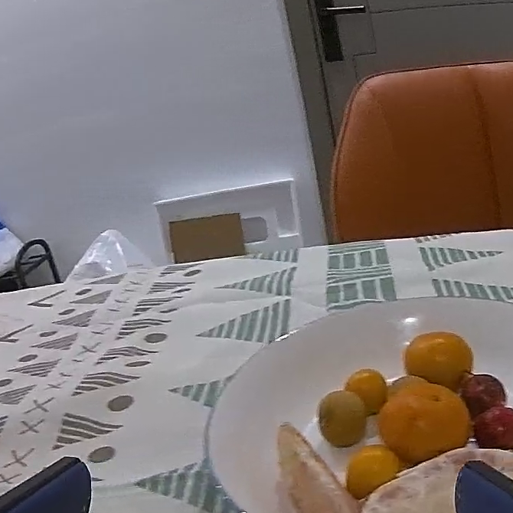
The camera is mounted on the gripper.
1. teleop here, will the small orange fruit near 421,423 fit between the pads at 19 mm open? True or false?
False
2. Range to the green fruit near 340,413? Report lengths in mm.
284 mm
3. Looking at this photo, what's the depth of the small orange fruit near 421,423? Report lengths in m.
0.249 m
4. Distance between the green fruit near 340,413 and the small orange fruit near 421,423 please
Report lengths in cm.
4.8 cm
